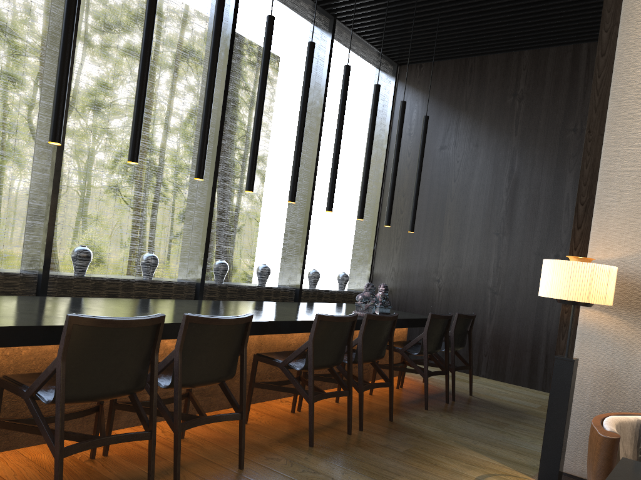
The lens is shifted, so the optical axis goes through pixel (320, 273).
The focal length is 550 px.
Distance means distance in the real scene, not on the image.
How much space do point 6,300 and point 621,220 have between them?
11.7ft

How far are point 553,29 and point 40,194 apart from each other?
5376mm

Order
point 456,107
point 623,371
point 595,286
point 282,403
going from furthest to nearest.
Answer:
point 456,107, point 282,403, point 623,371, point 595,286

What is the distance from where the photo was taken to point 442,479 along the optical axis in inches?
125

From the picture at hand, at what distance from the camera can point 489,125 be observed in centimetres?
678

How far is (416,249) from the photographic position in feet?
23.9

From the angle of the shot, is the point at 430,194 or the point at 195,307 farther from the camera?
the point at 430,194

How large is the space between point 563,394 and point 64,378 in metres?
2.49

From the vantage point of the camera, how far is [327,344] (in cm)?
360

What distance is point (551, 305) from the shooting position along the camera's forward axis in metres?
6.24

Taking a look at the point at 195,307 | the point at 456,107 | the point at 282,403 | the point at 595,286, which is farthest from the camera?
the point at 456,107

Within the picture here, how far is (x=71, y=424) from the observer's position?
10.0 ft

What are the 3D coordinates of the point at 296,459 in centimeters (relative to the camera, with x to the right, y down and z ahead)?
(-14, 108, 319)

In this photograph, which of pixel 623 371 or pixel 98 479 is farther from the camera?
pixel 623 371

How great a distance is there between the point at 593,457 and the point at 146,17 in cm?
328

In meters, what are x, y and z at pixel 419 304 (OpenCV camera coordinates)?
(1.28, 0.41, 7.21)

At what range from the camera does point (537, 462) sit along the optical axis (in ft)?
12.1

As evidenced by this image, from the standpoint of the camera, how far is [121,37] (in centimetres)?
438

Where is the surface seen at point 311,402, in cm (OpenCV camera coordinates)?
(-6, 80, 344)

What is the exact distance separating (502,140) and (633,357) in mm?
4155

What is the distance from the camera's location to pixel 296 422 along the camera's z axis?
12.8ft

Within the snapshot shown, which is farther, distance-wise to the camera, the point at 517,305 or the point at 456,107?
the point at 456,107

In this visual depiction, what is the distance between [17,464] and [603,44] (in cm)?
391
